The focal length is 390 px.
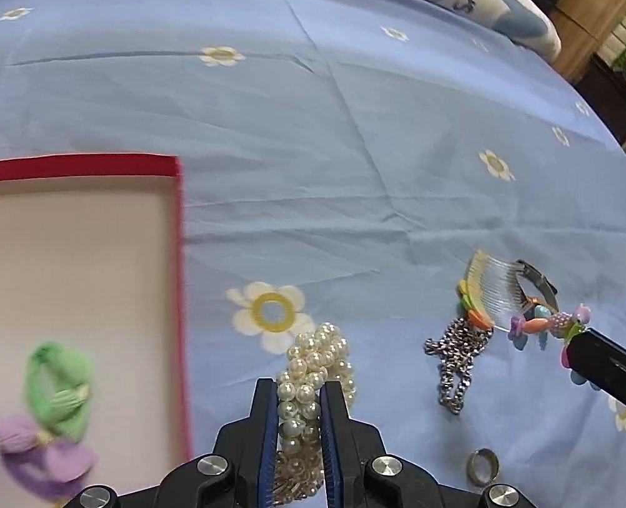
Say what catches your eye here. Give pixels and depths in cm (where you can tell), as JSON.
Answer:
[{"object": "white pearl bracelet", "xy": [315, 376]}, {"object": "silver chain", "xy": [458, 364]}, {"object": "red-rimmed tray", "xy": [177, 271], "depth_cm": 19.8}]

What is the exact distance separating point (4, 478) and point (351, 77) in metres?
0.470

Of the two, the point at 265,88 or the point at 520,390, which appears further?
the point at 265,88

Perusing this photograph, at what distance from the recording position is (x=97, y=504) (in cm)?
5.7

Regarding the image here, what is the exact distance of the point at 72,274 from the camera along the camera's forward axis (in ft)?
0.633

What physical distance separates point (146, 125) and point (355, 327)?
0.224m

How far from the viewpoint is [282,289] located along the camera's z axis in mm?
231

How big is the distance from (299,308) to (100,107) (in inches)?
9.59

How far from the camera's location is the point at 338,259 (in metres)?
0.257

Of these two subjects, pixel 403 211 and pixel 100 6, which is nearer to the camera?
pixel 403 211

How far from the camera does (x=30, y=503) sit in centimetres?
11.4

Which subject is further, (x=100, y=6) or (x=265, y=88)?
(x=100, y=6)

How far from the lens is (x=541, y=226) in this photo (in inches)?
14.70

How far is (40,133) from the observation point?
24.6cm

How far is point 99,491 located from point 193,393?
0.390ft

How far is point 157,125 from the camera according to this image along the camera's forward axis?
284 millimetres

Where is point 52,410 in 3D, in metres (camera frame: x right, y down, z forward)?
(-0.119, 0.069, 0.136)

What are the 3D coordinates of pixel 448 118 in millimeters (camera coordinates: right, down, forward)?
(166, -170, 436)
